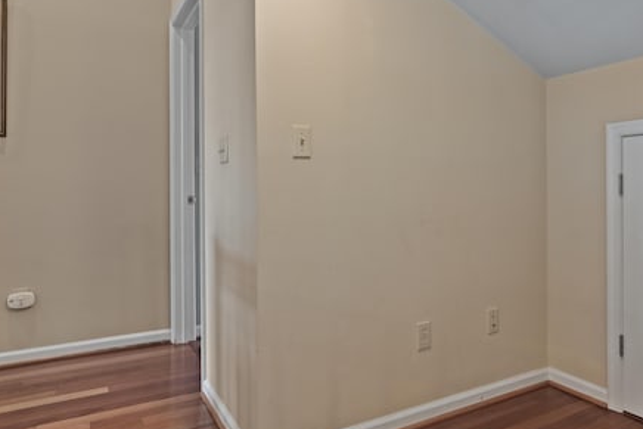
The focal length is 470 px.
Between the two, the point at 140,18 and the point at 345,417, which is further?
the point at 140,18

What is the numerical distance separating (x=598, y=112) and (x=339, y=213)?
1470mm

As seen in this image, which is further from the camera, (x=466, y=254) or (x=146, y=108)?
(x=146, y=108)

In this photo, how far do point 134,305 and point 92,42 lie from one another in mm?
1847

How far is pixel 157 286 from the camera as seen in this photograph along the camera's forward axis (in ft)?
11.7

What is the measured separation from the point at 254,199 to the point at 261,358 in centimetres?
61

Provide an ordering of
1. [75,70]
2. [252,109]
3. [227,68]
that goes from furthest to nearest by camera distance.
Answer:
[75,70] → [227,68] → [252,109]

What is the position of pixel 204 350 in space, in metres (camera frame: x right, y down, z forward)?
(-0.62, 0.73, 2.64)

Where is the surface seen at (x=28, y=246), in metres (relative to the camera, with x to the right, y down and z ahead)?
(-1.85, 0.20, 3.22)

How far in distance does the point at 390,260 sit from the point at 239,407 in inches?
35.3

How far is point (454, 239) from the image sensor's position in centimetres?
226

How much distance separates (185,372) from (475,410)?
1724mm

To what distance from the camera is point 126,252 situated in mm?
3471

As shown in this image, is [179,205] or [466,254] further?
[179,205]

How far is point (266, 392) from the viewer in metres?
1.85

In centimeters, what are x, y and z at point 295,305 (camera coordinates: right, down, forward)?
(-9, 36, 189)

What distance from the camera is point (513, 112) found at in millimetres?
2424

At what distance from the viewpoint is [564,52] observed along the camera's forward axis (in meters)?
2.24

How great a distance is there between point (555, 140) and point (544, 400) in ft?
4.63

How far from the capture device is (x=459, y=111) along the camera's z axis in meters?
2.25

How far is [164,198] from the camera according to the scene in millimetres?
3550

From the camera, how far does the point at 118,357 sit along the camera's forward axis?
328 centimetres

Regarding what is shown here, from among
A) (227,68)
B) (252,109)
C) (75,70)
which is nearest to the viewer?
(252,109)
